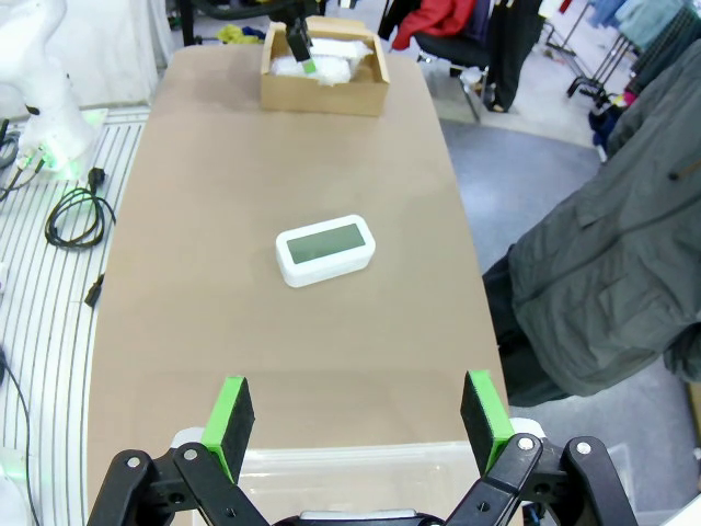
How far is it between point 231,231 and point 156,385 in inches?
10.11

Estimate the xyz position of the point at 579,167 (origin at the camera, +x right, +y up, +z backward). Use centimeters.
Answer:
(150.5, 68.0, -226.6)

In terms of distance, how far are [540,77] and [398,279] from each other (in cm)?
303.3

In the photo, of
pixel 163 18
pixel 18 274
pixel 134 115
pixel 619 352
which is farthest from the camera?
pixel 163 18

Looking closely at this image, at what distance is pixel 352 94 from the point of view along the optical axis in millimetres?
714

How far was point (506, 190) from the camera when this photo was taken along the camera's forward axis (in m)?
2.008

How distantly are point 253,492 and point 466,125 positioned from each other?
7.399ft

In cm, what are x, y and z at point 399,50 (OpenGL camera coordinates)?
(27.3, 125.5, -203.4)

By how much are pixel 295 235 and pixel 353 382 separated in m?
0.220

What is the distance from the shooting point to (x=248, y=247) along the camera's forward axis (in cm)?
58.8

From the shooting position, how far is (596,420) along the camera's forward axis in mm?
1439

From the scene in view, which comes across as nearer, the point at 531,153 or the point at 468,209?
the point at 468,209

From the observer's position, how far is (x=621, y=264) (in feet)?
1.634

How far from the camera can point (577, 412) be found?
1.443m

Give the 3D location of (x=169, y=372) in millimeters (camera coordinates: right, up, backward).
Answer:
(-243, -135, -482)

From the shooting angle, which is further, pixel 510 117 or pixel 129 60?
pixel 510 117

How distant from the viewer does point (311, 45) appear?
2.203 ft

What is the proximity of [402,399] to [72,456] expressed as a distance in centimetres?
55.4

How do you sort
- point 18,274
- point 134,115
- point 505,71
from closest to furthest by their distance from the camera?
1. point 18,274
2. point 134,115
3. point 505,71

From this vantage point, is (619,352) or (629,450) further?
(629,450)

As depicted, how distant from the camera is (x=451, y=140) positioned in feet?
6.901

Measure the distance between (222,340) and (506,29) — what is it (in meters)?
2.302

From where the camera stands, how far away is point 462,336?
22.85 inches
